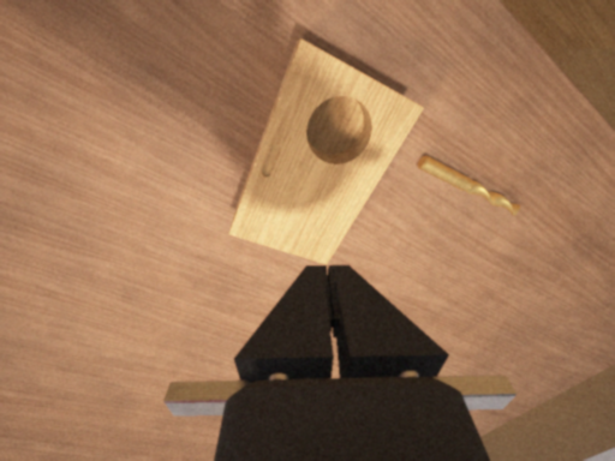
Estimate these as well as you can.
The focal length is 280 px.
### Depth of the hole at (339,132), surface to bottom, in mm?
24 mm

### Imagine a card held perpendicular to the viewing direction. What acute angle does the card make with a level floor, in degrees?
33 deg

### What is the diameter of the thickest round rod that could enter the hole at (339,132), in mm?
45 mm

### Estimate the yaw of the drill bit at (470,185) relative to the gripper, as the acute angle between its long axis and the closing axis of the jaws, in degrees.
26 deg

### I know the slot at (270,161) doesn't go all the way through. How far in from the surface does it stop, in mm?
3 mm

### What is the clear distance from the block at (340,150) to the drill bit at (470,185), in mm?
44 mm

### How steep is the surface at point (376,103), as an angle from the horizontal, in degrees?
0 deg

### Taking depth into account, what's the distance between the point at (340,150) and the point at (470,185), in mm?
129 mm

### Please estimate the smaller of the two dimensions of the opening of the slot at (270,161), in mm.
7 mm

